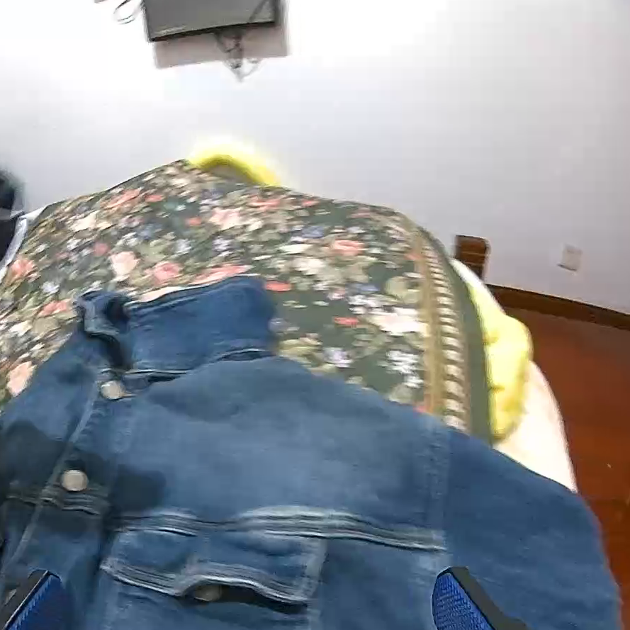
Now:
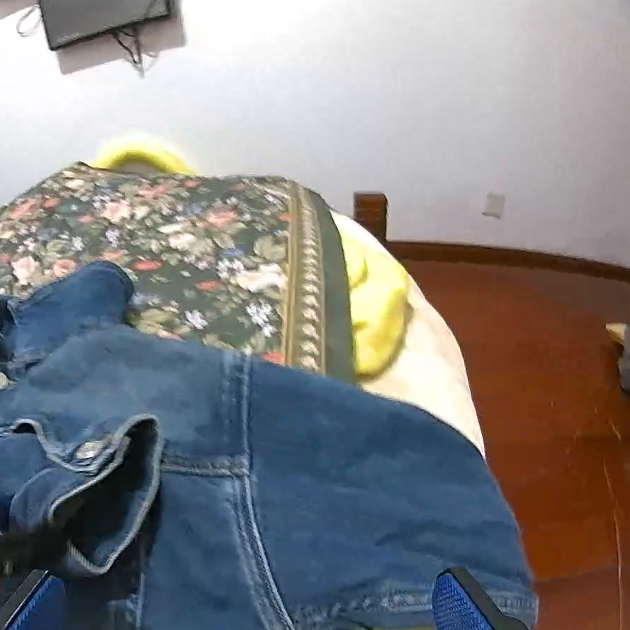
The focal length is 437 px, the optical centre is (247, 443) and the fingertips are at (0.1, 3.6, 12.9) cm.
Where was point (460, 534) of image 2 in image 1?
[588, 613]
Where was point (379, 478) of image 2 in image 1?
[538, 558]
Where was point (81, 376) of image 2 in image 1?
[235, 408]
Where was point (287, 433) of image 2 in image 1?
[472, 508]
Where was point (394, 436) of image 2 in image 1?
[548, 515]
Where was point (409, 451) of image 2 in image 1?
[556, 530]
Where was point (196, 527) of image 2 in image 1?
[383, 600]
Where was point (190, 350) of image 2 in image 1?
[382, 405]
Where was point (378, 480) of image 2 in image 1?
[537, 560]
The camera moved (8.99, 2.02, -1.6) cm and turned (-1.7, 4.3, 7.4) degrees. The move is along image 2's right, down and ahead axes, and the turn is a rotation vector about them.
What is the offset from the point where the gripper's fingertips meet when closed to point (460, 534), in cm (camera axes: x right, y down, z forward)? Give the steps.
Same point in image 1: (588, 613)
Lens distortion: too large to triangulate
Depth ≈ 23.9 cm
Right of the camera ≈ 12.9 cm
Down from the camera ≈ 5.6 cm
Offset = (right, down, depth) - fingertips = (12.9, 5.6, 23.9) - (0.1, 3.6, 12.9) = (12.8, 2.0, 11.0) cm
Between the fingers? no
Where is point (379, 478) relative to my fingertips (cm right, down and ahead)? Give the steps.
Same point in image 1: (538, 558)
Lens distortion: too large to triangulate
Depth ≈ 24.6 cm
Right of the camera ≈ 7.7 cm
Down from the camera ≈ 2.0 cm
Offset = (right, down, depth) - fingertips = (7.7, 2.0, 24.6) - (0.1, 3.6, 12.9) = (7.6, -1.6, 11.7) cm
Between the fingers? no
